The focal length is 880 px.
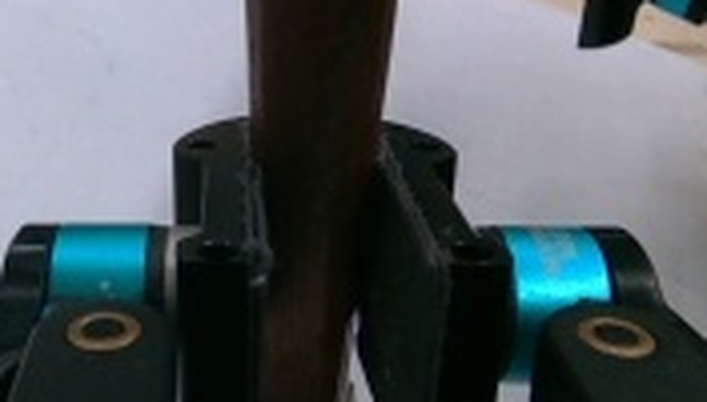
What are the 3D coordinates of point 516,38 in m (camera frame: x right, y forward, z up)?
(0.093, 0.528, 0.096)

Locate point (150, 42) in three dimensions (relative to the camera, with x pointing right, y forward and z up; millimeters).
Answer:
(-103, 429, 80)

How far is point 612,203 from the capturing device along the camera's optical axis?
447 millimetres

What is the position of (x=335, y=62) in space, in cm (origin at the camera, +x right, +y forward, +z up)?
(-0.2, 8.4, 1.3)

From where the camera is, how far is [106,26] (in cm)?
42.9

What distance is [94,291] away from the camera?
0.255ft

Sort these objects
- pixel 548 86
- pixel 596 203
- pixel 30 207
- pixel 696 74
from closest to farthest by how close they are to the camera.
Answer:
pixel 30 207
pixel 596 203
pixel 548 86
pixel 696 74

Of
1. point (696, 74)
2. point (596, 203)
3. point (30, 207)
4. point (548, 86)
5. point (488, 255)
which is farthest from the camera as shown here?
point (696, 74)

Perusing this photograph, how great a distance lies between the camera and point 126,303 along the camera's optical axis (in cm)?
7.1

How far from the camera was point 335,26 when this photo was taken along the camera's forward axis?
0.082 meters

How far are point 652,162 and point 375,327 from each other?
0.414m

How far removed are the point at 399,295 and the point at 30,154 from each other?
30.6 cm

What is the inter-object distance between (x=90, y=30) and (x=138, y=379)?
0.391 metres

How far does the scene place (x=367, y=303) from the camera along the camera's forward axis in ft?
0.324

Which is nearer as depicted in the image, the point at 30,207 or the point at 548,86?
the point at 30,207

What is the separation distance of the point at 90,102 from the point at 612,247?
1.115 feet

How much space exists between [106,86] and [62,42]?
37mm

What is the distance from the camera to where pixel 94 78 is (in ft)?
1.314

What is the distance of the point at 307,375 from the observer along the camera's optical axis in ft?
0.327

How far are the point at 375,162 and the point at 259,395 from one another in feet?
0.094

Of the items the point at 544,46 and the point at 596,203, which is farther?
the point at 544,46

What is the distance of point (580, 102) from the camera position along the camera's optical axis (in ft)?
1.639

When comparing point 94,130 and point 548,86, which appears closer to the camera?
point 94,130
